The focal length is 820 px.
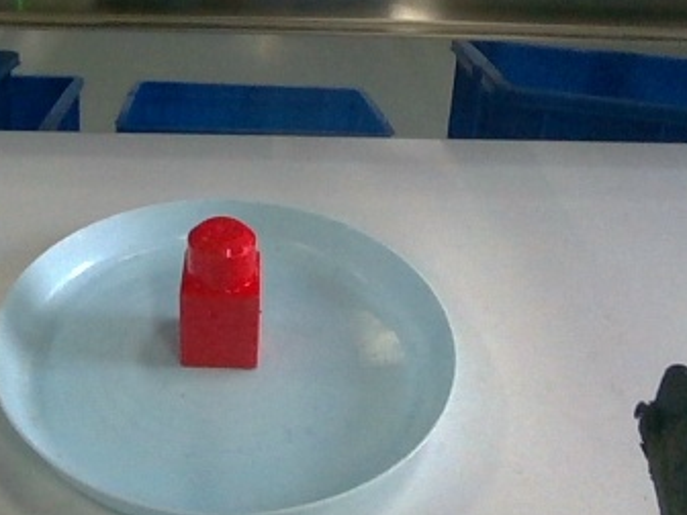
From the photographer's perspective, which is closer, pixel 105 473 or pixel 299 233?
pixel 105 473

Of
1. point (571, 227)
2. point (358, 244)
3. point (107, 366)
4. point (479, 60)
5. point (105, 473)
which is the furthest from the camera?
point (479, 60)

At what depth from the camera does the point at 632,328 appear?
398 millimetres

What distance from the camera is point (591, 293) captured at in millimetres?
415

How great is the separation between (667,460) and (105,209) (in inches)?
14.41

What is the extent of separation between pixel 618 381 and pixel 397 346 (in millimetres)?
92

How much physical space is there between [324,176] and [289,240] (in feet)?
0.281

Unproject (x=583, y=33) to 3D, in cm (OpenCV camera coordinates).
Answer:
(13.3, -12.7, 47.3)

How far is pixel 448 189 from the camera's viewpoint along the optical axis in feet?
1.585

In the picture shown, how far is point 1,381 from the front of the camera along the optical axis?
295 mm

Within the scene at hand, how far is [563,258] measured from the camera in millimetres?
438

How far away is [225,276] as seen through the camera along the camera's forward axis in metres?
0.314

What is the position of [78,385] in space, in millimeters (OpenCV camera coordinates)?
(-106, 51, 319)

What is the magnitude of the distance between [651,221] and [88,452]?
33.2 cm

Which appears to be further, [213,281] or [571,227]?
[571,227]

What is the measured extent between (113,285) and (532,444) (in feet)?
0.620

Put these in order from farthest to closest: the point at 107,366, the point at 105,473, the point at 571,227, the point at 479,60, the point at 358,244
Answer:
1. the point at 479,60
2. the point at 571,227
3. the point at 358,244
4. the point at 107,366
5. the point at 105,473

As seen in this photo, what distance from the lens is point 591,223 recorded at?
1.537 feet

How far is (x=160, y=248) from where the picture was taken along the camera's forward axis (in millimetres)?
391

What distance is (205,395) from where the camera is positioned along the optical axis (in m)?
0.324

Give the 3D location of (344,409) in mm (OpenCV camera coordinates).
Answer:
(-1, 59, 327)

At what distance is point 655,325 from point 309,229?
0.541 ft
